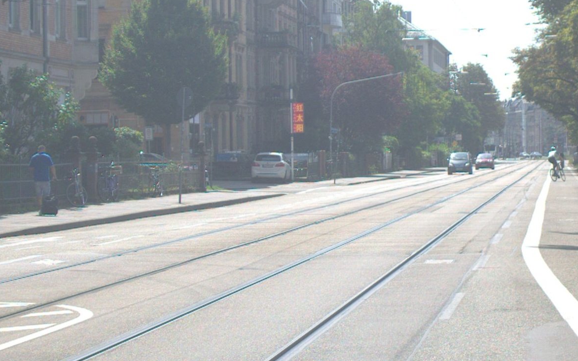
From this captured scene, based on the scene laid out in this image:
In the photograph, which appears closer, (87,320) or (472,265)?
(87,320)

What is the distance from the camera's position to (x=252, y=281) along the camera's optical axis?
20.0 metres

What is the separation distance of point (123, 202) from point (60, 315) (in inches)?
1254

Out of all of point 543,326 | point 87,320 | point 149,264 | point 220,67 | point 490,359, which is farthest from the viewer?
point 220,67

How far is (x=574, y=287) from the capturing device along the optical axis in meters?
18.2

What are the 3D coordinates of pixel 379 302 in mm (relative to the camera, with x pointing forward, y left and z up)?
(16742, -898, -1198)

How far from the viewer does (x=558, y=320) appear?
14.6 metres

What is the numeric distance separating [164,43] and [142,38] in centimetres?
97

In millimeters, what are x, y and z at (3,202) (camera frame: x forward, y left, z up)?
(39318, 6644, -504)

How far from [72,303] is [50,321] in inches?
76.1

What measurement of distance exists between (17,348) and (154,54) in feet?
192

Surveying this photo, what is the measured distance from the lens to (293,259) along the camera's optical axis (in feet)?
77.9

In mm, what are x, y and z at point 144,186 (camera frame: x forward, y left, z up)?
(52622, 4514, -192)

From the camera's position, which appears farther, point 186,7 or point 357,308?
point 186,7

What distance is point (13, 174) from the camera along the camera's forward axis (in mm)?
39726

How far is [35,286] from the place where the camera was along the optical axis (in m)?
19.5

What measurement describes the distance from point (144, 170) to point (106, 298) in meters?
35.0

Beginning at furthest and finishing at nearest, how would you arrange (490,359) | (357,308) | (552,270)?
(552,270) → (357,308) → (490,359)

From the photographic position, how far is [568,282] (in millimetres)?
19000

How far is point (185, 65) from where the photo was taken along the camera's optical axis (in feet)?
233

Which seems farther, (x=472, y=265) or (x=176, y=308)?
(x=472, y=265)

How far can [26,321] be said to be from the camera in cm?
1545

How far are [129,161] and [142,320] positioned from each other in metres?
35.9
